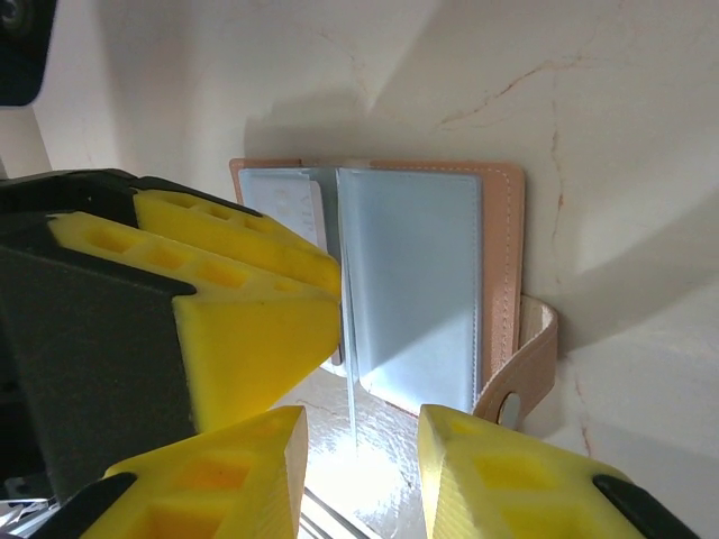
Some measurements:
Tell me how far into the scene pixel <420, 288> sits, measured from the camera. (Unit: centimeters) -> The camera is 15.2cm from pixel <420, 288>.
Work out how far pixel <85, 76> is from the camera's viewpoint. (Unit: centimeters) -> It's about 37.9cm away.
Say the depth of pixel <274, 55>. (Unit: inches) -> The depth is 7.3in.
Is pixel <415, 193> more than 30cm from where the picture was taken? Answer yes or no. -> No.
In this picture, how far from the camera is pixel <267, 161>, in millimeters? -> Pixel <267, 161> sits about 209mm away.
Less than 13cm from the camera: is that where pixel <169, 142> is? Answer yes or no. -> No.
